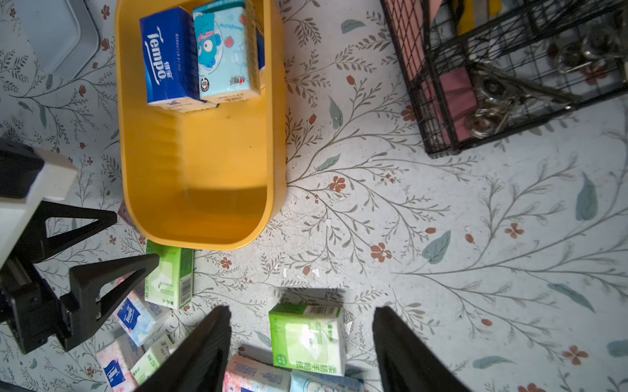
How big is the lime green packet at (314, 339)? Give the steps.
True span ≈ 7.4 cm
Edges: (271, 337), (343, 341)
Span in pixels = √((343 − 271)² + (341 − 337)²) = 72 px
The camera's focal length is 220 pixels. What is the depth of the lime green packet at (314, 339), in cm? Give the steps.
Depth = focal length × true span ÷ span in pixels = 220 × 7.4 ÷ 72 = 22.6 cm
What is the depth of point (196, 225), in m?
0.239
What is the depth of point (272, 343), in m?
0.229
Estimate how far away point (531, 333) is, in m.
0.191
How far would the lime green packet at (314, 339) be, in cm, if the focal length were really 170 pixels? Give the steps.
Depth = focal length × true span ÷ span in pixels = 170 × 7.4 ÷ 72 = 17.5 cm
